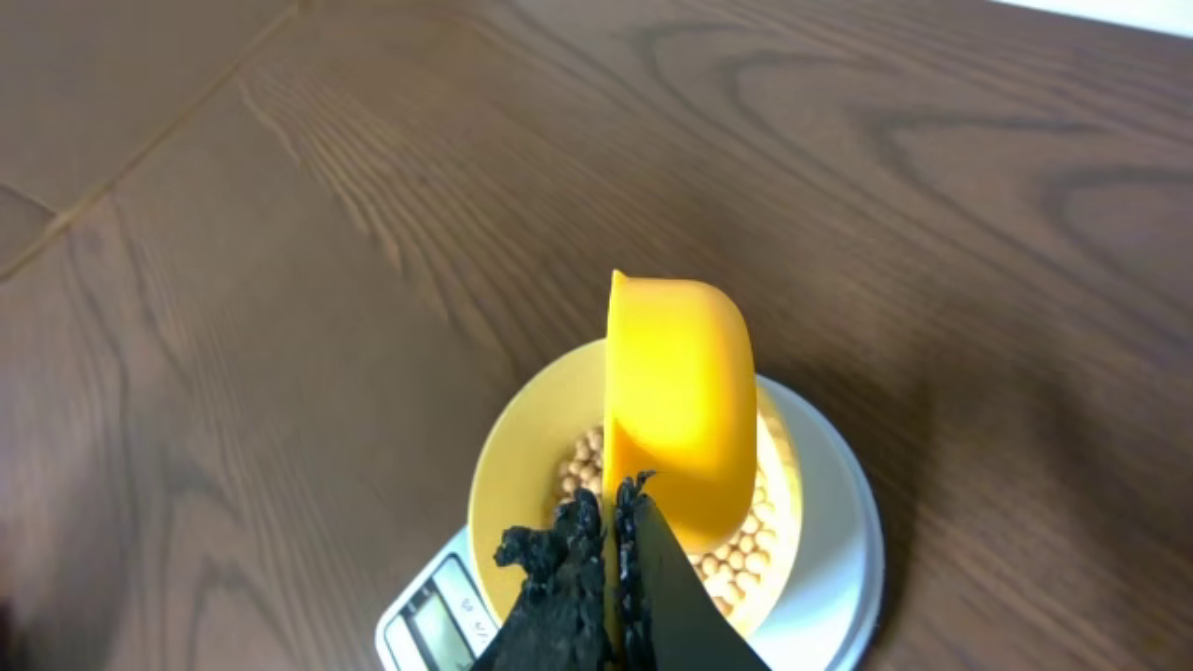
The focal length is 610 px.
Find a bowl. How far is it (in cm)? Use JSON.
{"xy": [556, 407], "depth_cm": 24.8}
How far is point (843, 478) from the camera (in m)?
0.22
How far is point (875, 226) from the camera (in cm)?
30.6
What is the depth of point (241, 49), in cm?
73.1
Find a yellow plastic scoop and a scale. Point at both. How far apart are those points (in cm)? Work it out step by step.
Yellow plastic scoop: pixel (681, 392), depth: about 11.7 cm
Scale: pixel (437, 627), depth: about 27.8 cm
Offset in the image plane: about 15.3 cm
Depth offset = 27.8 - 11.7 = 16.1 cm
Straight-line distance = sqrt(offset in the image plane^2 + depth offset^2) = sqrt(15.3^2 + 16.1^2) = 22.2 cm
